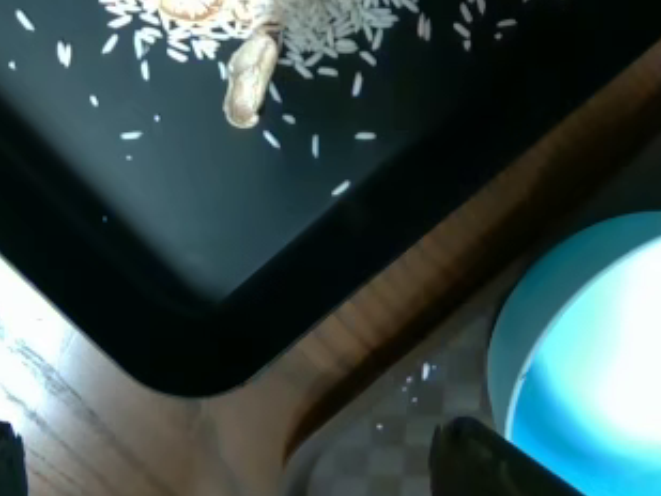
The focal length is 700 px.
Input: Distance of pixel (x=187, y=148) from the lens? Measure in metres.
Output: ~0.210 metres
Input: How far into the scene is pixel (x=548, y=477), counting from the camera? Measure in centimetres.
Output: ~7.9 centimetres
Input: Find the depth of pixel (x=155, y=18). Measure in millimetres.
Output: ~196 millimetres
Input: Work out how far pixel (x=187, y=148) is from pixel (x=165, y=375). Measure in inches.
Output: ~2.7 inches
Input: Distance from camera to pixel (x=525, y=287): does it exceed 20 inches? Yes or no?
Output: no
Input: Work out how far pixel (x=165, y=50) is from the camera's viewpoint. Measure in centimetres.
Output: ~20.0 centimetres
